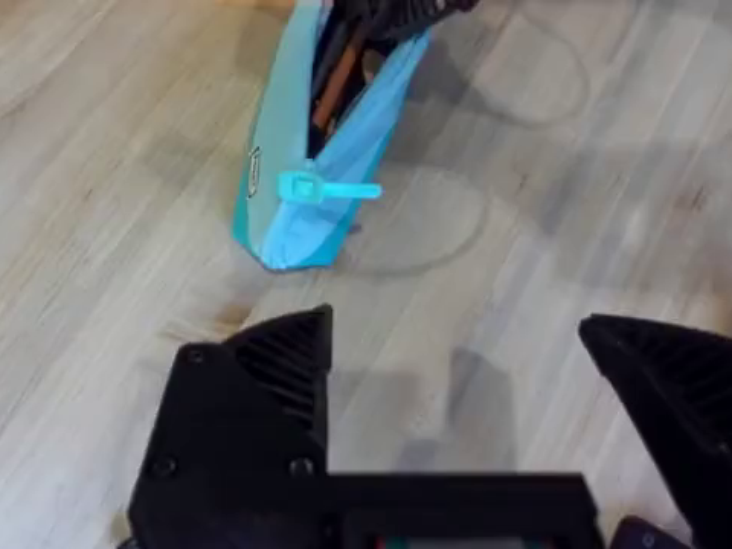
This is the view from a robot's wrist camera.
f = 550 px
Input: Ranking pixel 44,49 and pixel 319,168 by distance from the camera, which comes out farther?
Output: pixel 44,49
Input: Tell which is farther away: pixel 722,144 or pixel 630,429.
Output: pixel 722,144
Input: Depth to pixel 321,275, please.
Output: approx. 15.7 inches
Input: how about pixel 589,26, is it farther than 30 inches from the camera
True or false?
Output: false
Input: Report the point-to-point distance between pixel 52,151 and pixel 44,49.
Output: approx. 3.4 inches
